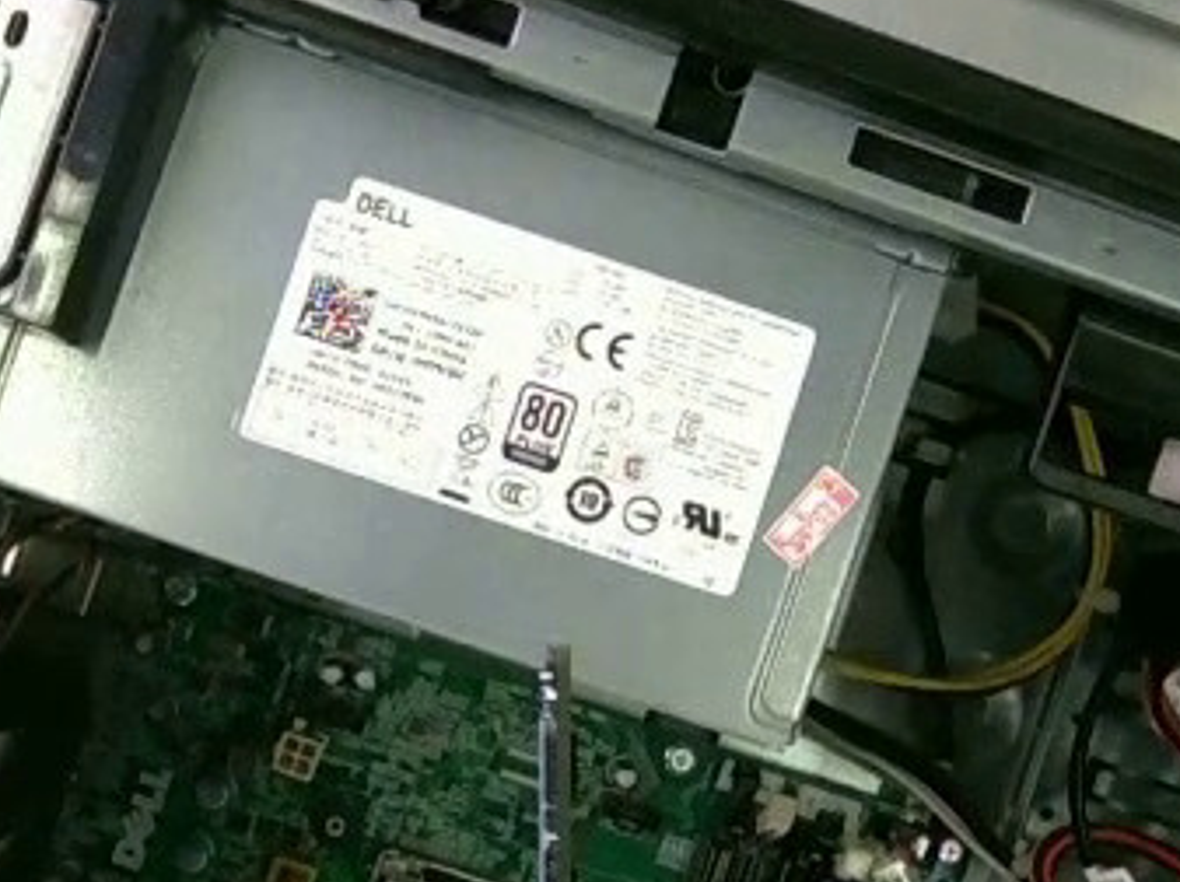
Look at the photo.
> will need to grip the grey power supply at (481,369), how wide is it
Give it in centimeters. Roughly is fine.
~8 centimeters.
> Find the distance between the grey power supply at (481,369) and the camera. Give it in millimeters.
~207 millimeters.
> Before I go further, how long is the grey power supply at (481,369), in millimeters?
~116 millimeters.
